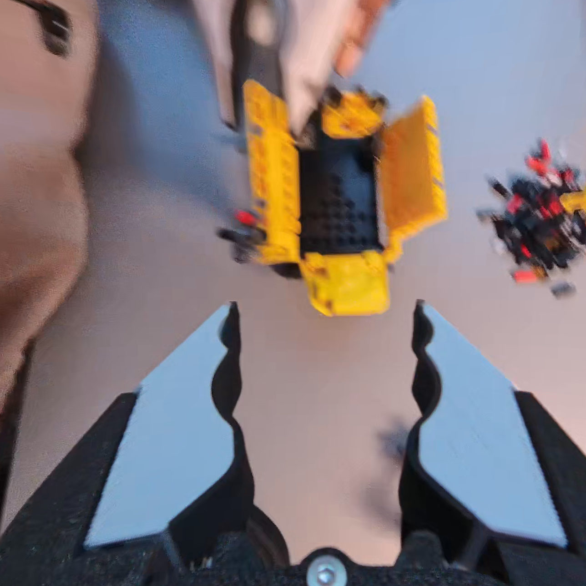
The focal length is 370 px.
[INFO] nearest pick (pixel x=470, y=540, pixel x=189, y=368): pixel x=470, y=540
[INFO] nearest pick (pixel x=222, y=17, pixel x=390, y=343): pixel x=222, y=17
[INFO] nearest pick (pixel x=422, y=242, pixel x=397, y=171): pixel x=397, y=171
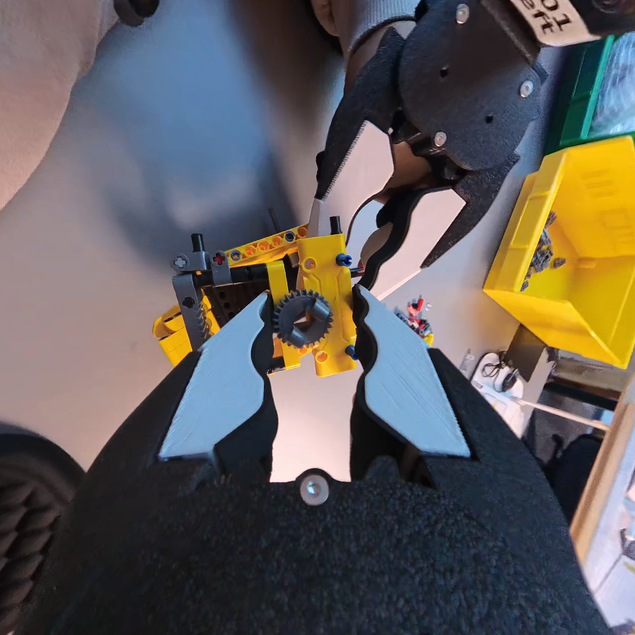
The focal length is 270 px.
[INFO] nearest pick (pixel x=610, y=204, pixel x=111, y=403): pixel x=111, y=403
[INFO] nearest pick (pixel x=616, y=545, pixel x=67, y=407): pixel x=67, y=407
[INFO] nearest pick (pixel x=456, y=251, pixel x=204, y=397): pixel x=204, y=397
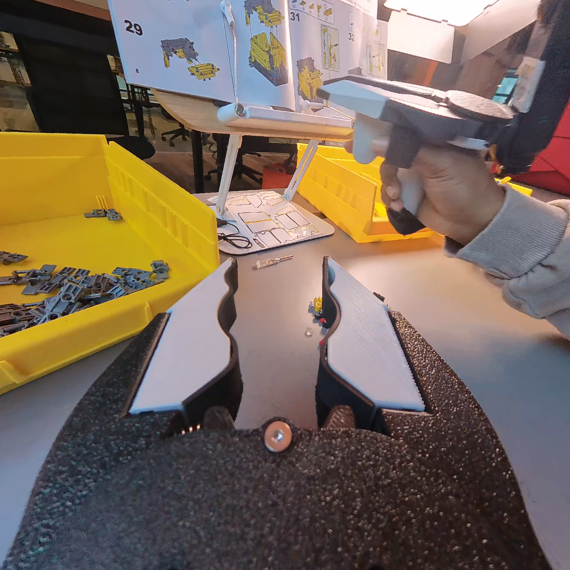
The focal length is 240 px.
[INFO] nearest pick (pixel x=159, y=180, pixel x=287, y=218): pixel x=159, y=180
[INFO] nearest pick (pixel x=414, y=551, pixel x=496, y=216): pixel x=414, y=551
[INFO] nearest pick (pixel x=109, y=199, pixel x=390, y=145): pixel x=390, y=145
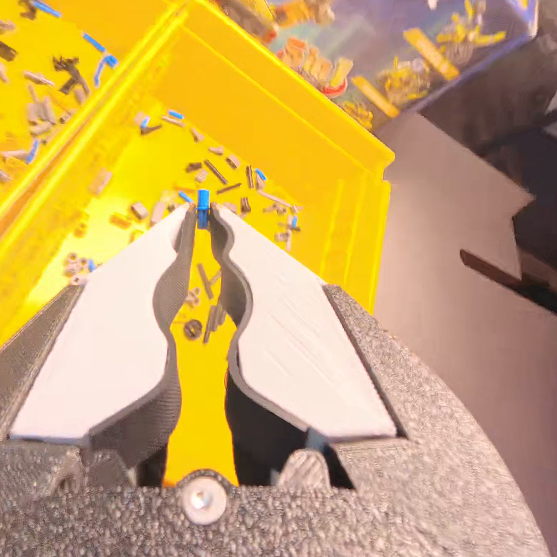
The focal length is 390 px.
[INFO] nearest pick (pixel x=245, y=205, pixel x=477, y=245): pixel x=245, y=205
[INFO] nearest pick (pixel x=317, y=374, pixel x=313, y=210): pixel x=317, y=374
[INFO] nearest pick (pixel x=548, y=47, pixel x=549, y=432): pixel x=548, y=47
